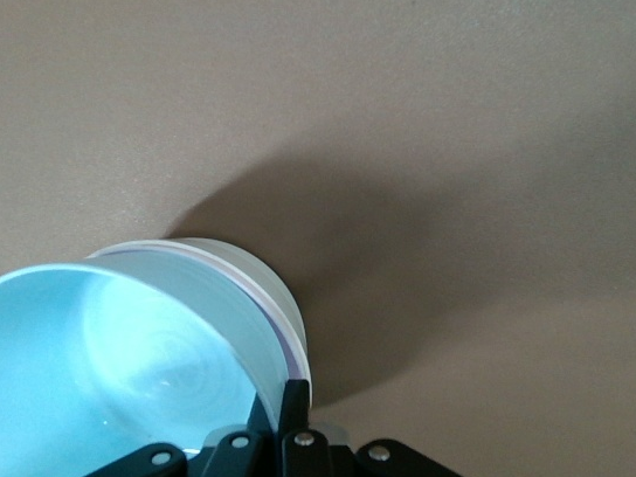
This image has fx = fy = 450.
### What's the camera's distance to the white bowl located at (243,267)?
0.177 metres

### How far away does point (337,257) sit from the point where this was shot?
0.200 metres

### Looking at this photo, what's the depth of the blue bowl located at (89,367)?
0.184 metres

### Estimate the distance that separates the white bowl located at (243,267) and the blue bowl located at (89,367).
0.078 metres

